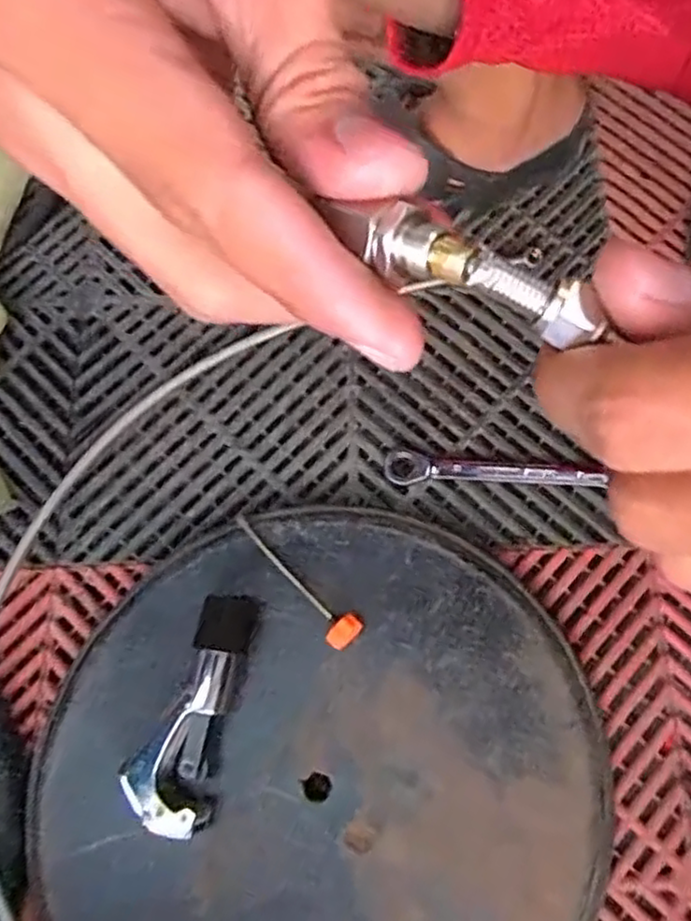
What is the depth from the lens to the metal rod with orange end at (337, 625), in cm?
42.2
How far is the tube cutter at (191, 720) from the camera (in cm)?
39.9
